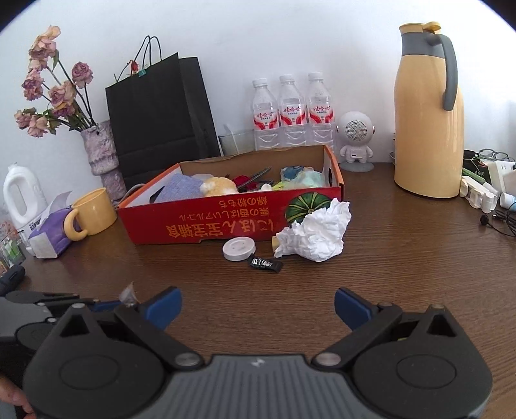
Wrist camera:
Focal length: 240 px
[INFO] which farther the white robot speaker vs the white tissue seen at (316, 239): The white robot speaker
[INFO] dist the white tissue seen at (316, 239) to the box seen at (253, 214): 9 centimetres
[INFO] the white round lid seen at (237, 249) - width: 4 centimetres
